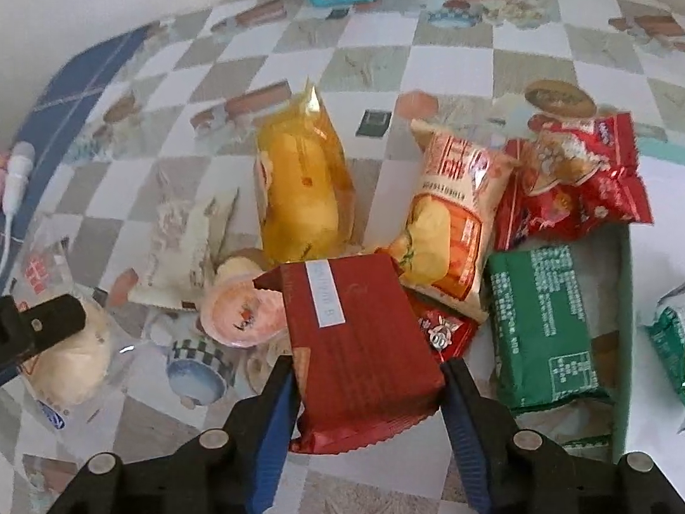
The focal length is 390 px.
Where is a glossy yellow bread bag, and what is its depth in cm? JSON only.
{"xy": [305, 187], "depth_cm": 18.6}
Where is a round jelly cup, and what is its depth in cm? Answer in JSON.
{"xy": [239, 317], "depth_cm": 18.7}
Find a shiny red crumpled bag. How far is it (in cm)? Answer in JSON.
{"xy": [581, 181], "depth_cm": 15.7}
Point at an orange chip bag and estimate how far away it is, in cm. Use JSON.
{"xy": [451, 222], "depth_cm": 16.9}
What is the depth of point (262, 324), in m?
0.194
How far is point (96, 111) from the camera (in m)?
0.362
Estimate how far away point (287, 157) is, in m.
0.191
